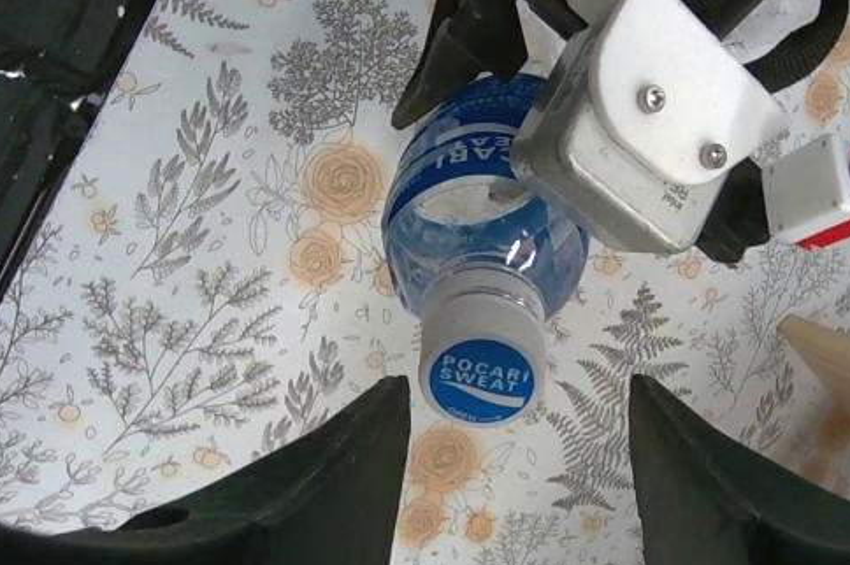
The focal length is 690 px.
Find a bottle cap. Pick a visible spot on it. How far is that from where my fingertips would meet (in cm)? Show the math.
Where the fingertips would meet: pixel (517, 391), depth ≈ 14.9 cm
Bottle cap: pixel (482, 369), depth ≈ 15.5 cm
Forward = object depth - fingertip depth = 15.5 - 14.9 = 0.6 cm
Right of the fingertips ≈ -0.8 cm
Down from the fingertips ≈ -0.4 cm
Distance = sqrt(forward^2 + right^2 + down^2) = sqrt(0.6^2 + (-0.8)^2 + (-0.4)^2) = 1.1 cm
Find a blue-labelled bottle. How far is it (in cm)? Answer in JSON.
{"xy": [485, 260], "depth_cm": 17.8}
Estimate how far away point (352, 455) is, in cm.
9.9
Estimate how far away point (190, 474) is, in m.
0.360
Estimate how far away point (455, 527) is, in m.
0.427
